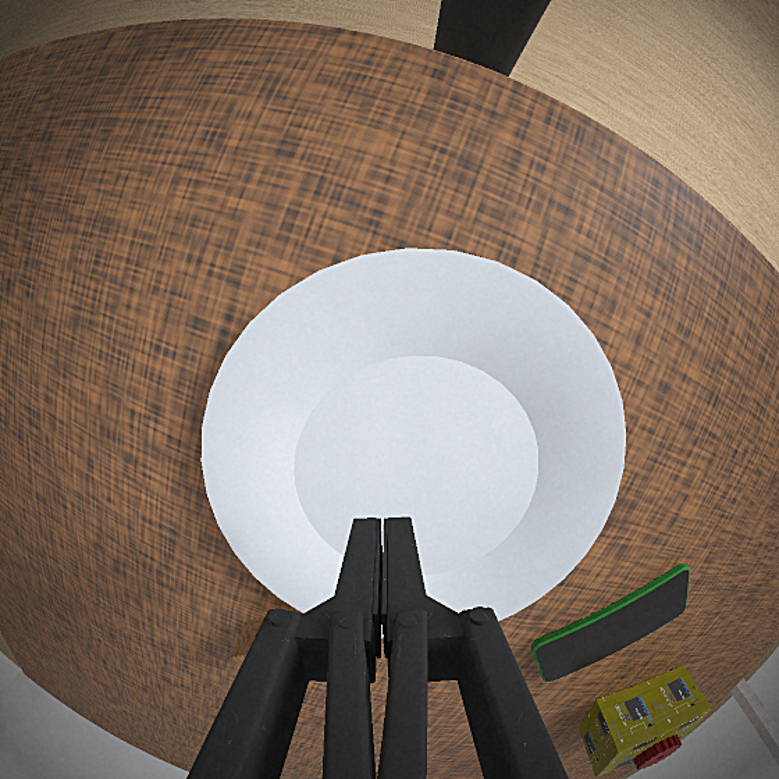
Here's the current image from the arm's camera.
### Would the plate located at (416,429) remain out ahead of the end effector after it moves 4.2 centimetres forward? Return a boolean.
True

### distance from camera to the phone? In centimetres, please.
Seen from the camera, the phone lies at a depth of 21.6 centimetres.

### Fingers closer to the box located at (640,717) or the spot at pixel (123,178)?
Of the spot at pixel (123,178) and the box located at (640,717), the one closer to the gripper's fingertips is the spot at pixel (123,178).

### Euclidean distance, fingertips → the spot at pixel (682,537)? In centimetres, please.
The Euclidean distance from the gripper fingertips to the spot at pixel (682,537) is 24.4 centimetres.

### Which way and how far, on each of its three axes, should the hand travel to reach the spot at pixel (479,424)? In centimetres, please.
Along the gripper's own axes, the spot at pixel (479,424) is offset from the fingertips by 4.6 centimetres right, 1.4 centimetres up and 7.2 centimetres forward.

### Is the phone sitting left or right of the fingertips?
To reach the phone, the hand has to go right.

